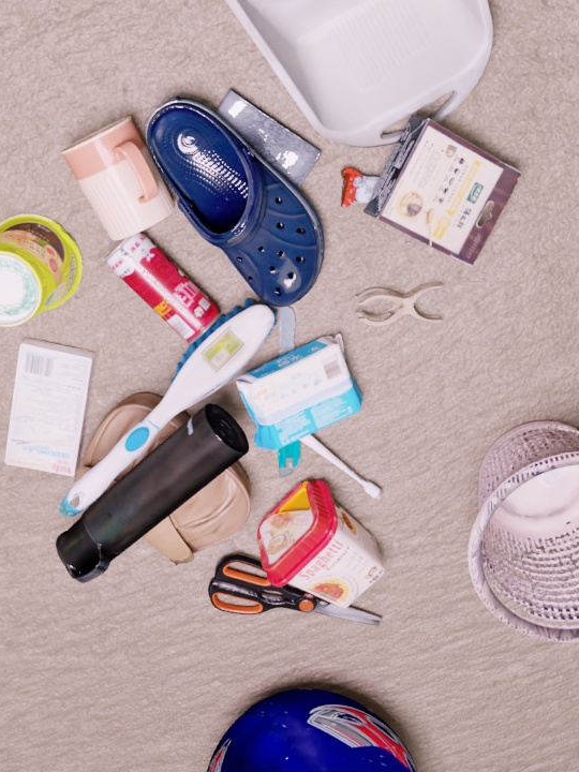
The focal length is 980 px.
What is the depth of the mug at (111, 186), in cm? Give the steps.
Edge pixels: (95, 132), (144, 230)
Actual size across the line of sight ≈ 11.4 cm
Size in pixels = √((144 - 95)² + (230 - 132)²) = 110 px
Distance from the camera = focal length · actual size / size in pixels = 980 · 11.4 / 110 = 101.6 cm
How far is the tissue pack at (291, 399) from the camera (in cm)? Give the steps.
Edge pixels: (248, 414), (348, 368)
Actual size across the line of sight ≈ 12.6 cm
Size in pixels = √((348 - 248)² + (414 - 368)²) = 110 px
Distance from the camera = focal length · actual size / size in pixels = 980 · 12.6 / 110 = 112.3 cm
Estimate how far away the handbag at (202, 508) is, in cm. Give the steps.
Edge pixels: (102, 418), (236, 533)
Actual size across the line of sight ≈ 20.7 cm
Size in pixels = √((236 - 102)² + (533 - 418)²) = 177 px
Distance from the camera = focal length · actual size / size in pixels = 980 · 20.7 / 177 = 114.6 cm
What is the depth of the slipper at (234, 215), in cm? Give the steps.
Edge pixels: (155, 111), (315, 282)
Actual size across the line of sight ≈ 24.6 cm
Size in pixels = √((315 - 155)² + (282 - 111)²) = 234 px
Distance from the camera = focal length · actual size / size in pixels = 980 · 24.6 / 234 = 103.0 cm
